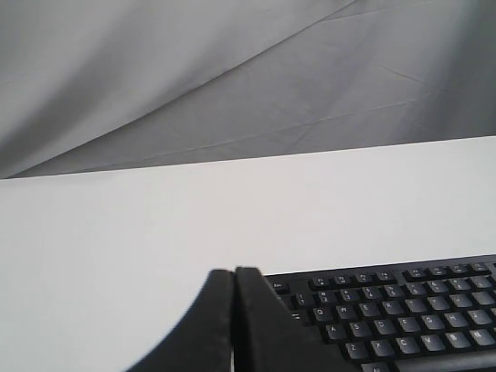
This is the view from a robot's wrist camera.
> How far away from the viewer does the keyboard at <431, 329> sit?
a. 338 millimetres
b. 232 millimetres
a
> Is the keyboard at <431, 329> to your left, gripper-wise?
a. No
b. Yes
a
